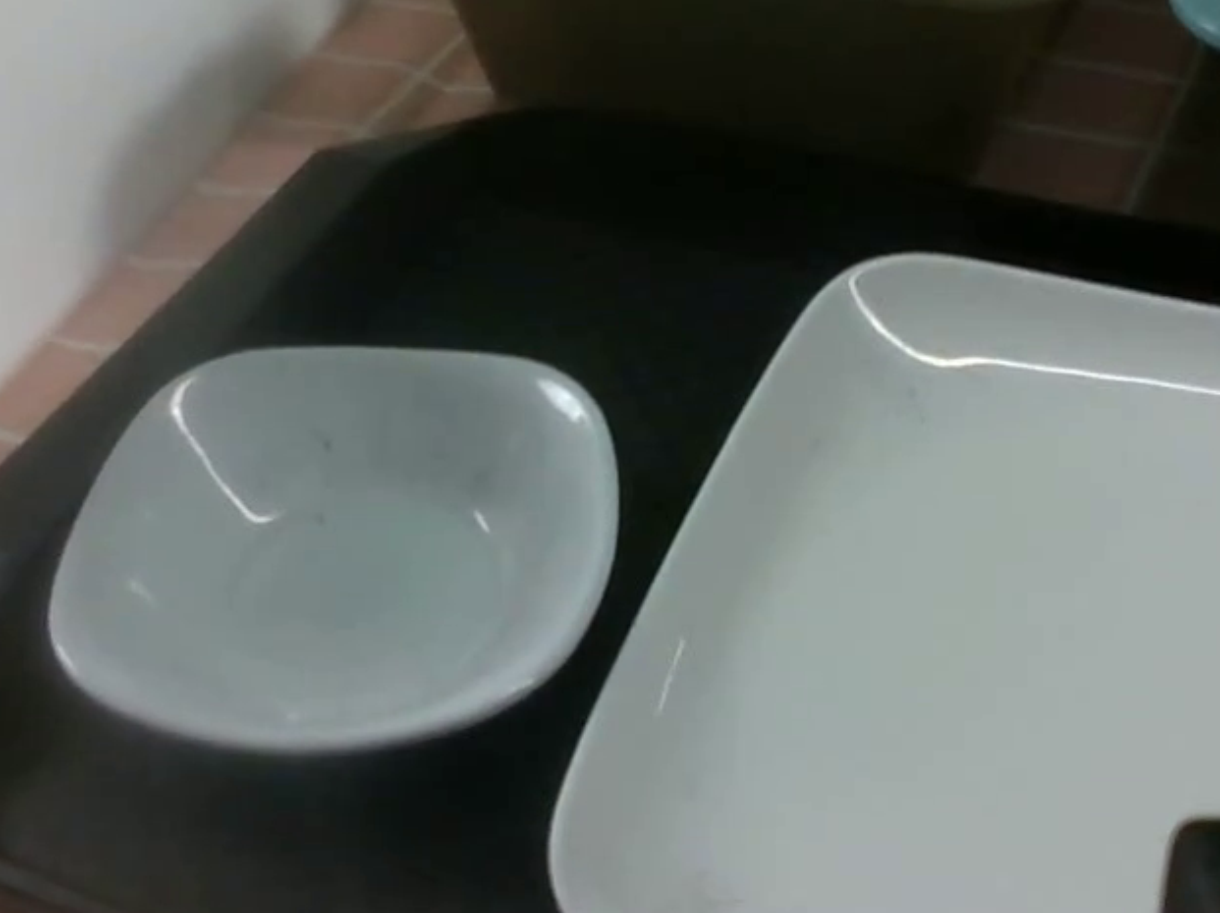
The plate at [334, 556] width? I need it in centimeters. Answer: about 12.6 cm
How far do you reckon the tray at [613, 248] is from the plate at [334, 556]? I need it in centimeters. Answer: about 13.6 cm
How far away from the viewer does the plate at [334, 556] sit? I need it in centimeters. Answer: about 44.4 cm
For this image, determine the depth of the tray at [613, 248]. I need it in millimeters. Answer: about 523 mm
